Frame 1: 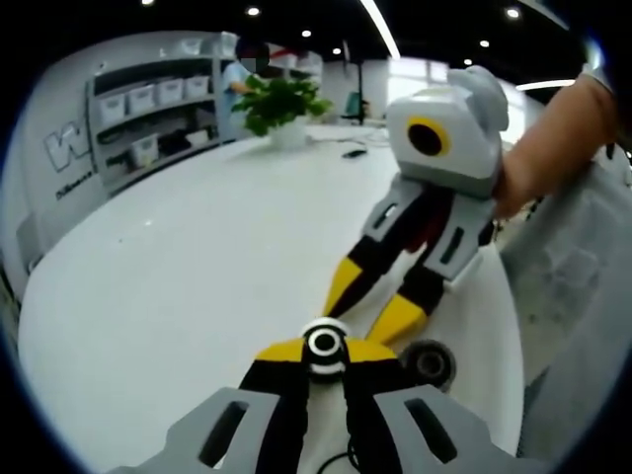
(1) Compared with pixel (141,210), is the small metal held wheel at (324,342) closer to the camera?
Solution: Yes.
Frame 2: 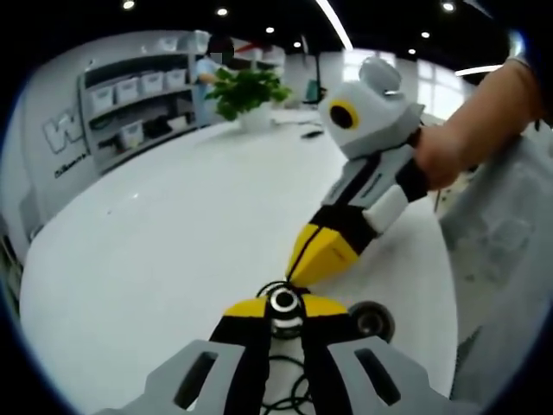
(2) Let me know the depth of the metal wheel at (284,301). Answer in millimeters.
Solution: 119 mm.
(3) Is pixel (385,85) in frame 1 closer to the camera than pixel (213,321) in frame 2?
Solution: No.
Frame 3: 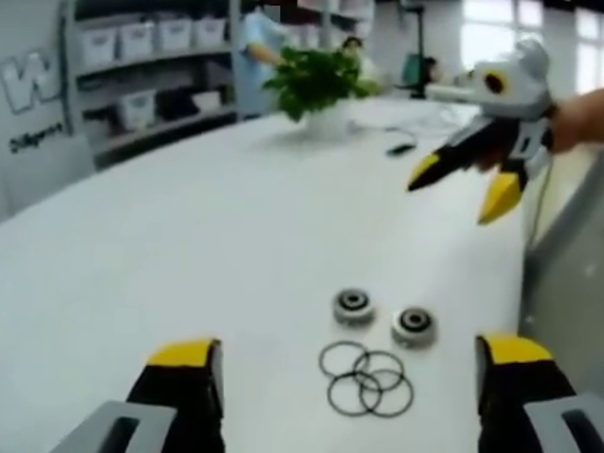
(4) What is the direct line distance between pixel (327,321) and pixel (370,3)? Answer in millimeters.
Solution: 5131 mm.
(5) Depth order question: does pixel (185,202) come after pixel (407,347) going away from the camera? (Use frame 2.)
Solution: Yes.
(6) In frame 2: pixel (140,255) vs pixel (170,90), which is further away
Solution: Pixel (170,90).
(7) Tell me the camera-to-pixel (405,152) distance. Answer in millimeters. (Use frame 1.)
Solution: 120 mm.
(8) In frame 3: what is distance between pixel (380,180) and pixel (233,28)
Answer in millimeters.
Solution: 2324 mm.
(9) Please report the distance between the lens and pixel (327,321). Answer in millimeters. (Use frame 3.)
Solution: 291 mm.
